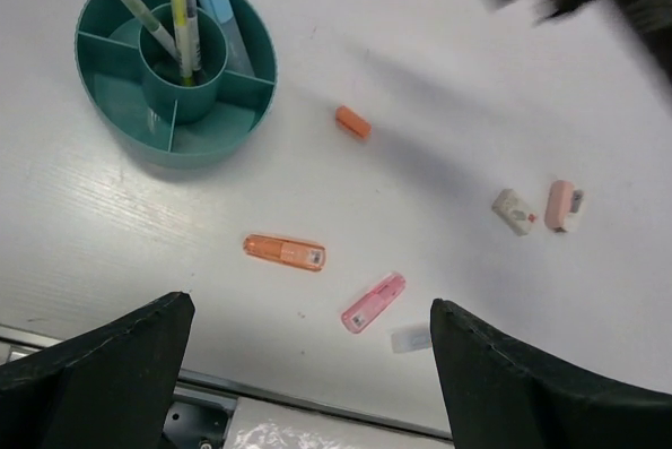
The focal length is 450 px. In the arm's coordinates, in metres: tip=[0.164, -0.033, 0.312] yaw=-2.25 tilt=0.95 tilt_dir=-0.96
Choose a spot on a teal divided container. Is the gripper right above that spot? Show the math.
Teal divided container: at (124, 76)
Where the gripper would land: (210, 277)
Gap right in the picture ≈ -0.078 m
Gap up in the picture ≈ 0.173 m
Picture right, in the arm's axes = (cos(yaw), sin(yaw)) = (cos(-2.25), sin(-2.25)) = (-0.628, -0.778)
Picture up, in the arm's axes = (-sin(yaw), cos(yaw)) = (0.778, -0.628)
Move = gap right * picture right + gap up * picture up = -0.078 * (-0.628, -0.778) + 0.173 * (0.778, -0.628) = (0.184, -0.048) m
New position = tip + move = (0.164, -0.033) + (0.184, -0.048) = (0.348, -0.081) m
Distance to move = sqrt(0.184^2 + (-0.048)^2) = 0.190 m
Lined up (within 0.02 m)? 0.190 >= 0.02, so no
